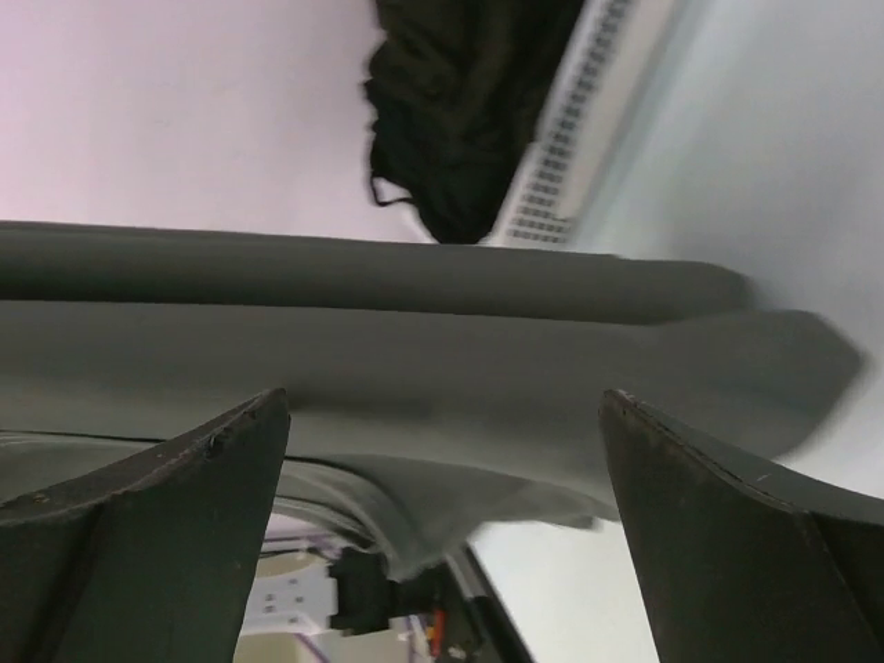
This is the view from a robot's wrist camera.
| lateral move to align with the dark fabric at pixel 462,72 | Right: 1.2cm |
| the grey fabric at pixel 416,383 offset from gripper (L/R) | Left: 0.9cm |
